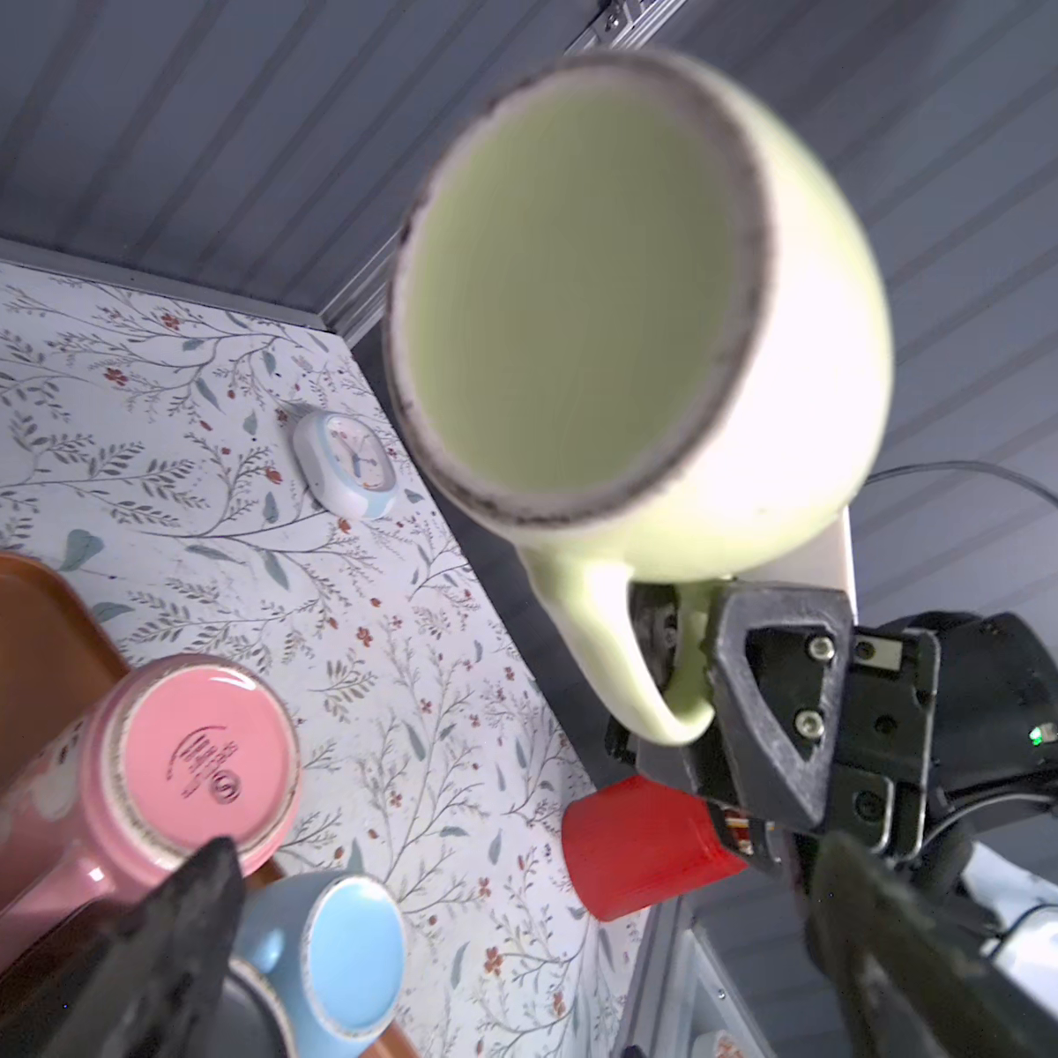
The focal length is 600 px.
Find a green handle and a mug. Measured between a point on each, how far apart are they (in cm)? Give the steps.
Green handle: at (577, 585), depth ≈ 9.1 cm
Mug: at (642, 332), depth ≈ 7.6 cm
Difference across the image ≈ 3.2 cm
Depth difference = 9.1 − 7.6 = 1.5 cm
Total distance = √(difference across the image² + depth difference²) = √(3.2² + 1.5²) = 3.5 cm
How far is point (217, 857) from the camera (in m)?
0.088
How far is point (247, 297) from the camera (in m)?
0.621
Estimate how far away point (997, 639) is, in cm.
23.0
